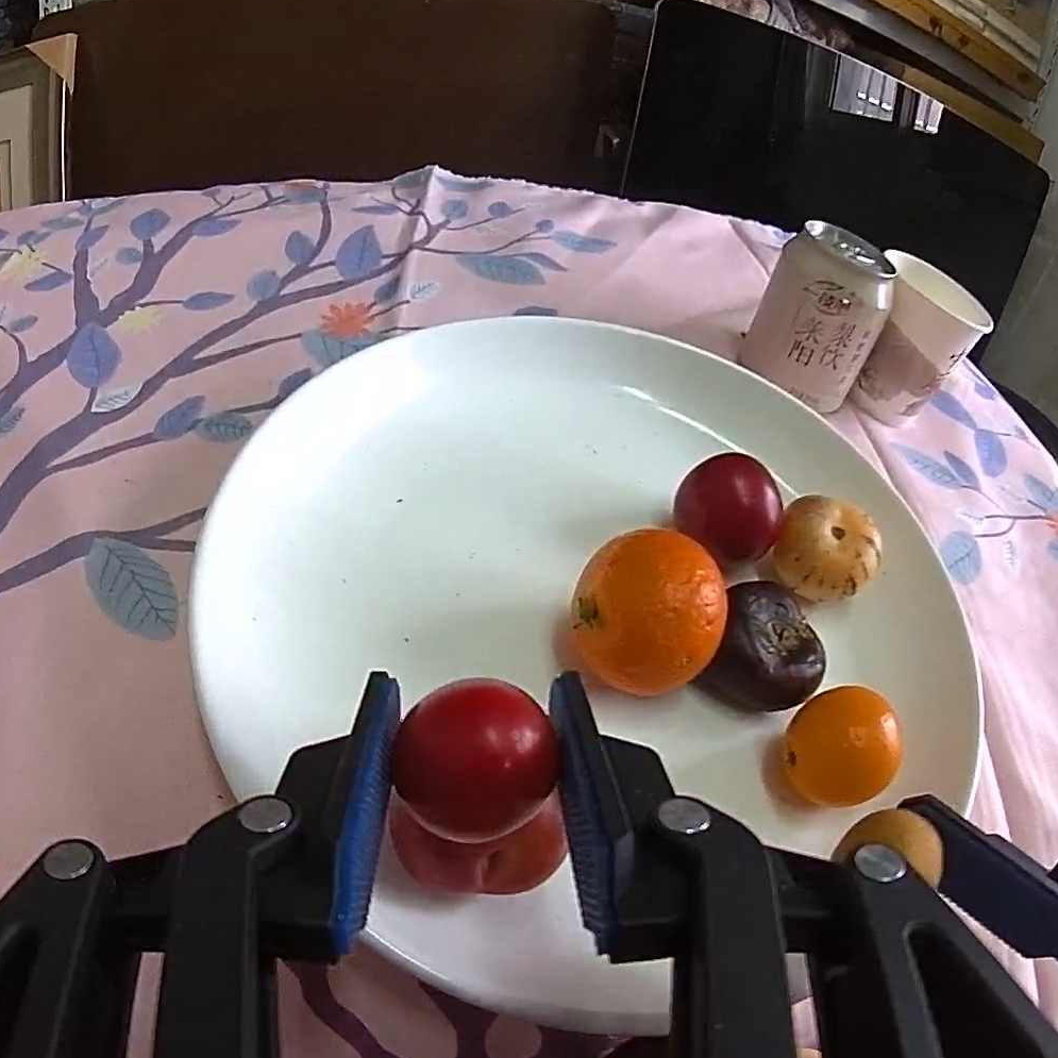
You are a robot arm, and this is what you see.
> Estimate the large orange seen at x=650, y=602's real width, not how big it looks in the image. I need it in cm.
4.2 centimetres.
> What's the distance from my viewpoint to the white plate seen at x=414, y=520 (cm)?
22.0 centimetres.
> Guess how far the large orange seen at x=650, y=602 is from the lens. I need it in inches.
6.4 inches.
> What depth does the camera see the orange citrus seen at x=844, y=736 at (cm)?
15.1 centimetres.
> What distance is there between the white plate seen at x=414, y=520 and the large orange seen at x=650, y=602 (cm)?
8.9 centimetres.
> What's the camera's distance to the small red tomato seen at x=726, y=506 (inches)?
8.0 inches.
